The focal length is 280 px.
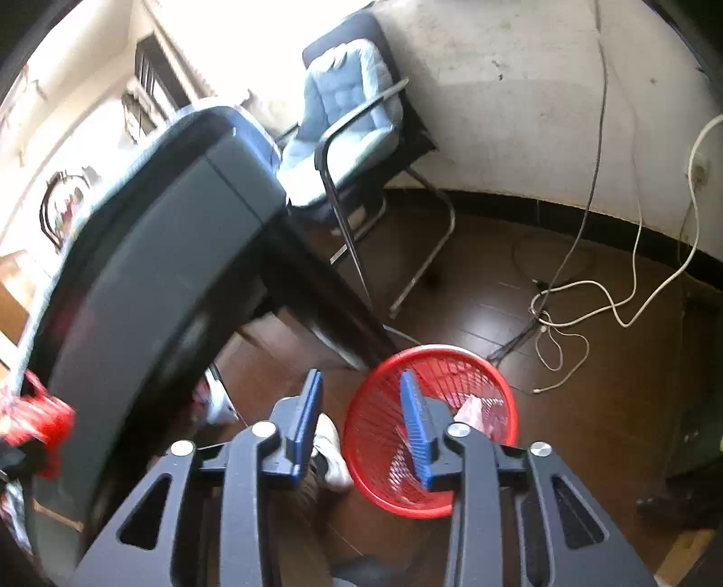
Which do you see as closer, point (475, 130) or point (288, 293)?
point (288, 293)

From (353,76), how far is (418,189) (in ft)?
1.938

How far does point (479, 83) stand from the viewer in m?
0.566

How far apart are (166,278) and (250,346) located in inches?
44.08

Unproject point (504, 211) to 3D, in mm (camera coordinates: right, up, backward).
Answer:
(529, 361, -918)

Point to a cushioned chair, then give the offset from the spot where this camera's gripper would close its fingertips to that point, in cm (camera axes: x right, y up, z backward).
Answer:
(348, 104), offset (-5.3, 71.5, -62.7)

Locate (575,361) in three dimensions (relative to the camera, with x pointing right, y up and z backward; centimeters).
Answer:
(56.1, -14.6, -57.3)

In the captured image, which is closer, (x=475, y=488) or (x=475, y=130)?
(x=475, y=488)

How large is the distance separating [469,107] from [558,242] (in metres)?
0.540

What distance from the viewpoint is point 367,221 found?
1.314 m

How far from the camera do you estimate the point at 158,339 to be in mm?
175

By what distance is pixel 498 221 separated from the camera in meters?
0.939

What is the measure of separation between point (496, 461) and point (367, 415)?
0.310 meters

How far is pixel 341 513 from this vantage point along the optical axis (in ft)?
2.040

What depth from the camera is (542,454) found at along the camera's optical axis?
0.204 feet

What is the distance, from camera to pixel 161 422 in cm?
21.9

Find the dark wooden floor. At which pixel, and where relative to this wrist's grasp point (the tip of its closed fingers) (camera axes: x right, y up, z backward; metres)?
(488, 280), offset (0.401, 0.121, -0.707)

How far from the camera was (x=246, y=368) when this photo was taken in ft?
3.720
